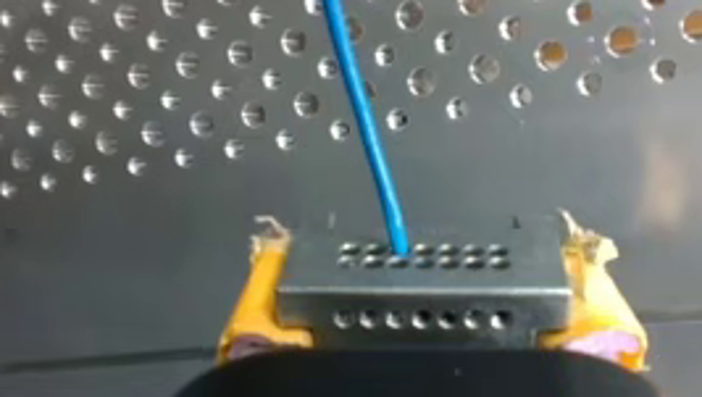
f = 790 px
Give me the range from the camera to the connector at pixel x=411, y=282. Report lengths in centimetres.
11.0 cm

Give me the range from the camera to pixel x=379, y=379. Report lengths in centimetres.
8.4 cm

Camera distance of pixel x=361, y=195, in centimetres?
28.0 cm

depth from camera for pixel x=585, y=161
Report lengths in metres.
0.247 m

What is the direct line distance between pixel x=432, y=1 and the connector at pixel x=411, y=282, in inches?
6.5 in

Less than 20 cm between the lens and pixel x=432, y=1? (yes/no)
no

